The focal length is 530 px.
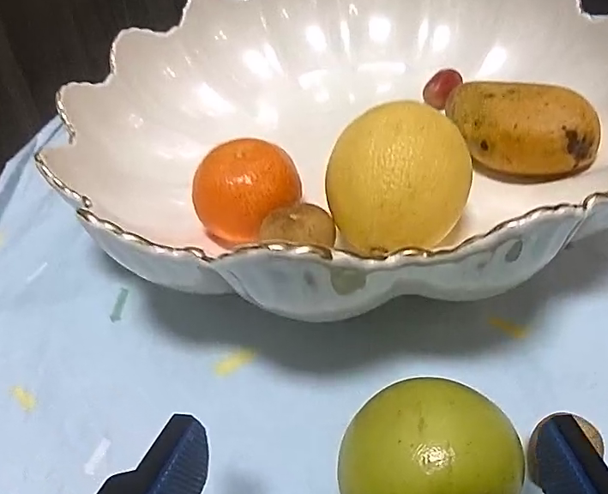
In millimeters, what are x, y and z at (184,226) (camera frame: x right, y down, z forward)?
(-51, -9, 222)

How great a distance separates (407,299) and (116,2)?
1.823 feet

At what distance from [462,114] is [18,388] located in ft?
0.742

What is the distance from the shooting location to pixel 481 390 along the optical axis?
16.1cm

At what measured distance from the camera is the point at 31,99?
0.481 meters

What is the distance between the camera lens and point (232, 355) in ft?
0.619

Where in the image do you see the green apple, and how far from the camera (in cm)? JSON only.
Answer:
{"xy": [430, 465], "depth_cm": 10.8}

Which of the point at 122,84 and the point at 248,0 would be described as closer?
the point at 122,84

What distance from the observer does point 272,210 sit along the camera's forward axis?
20.2 cm

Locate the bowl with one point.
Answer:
[580, 223]

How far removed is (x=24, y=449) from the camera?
170 mm

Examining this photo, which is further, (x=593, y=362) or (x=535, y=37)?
(x=535, y=37)

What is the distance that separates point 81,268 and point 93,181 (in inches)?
2.01

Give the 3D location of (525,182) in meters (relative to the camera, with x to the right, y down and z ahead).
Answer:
(0.097, -0.030, 0.218)

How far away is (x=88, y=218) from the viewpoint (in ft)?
0.480

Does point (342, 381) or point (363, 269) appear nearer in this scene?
point (363, 269)

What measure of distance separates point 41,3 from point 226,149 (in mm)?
413

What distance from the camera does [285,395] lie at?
173 mm

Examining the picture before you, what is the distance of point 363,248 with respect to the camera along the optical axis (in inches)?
7.14
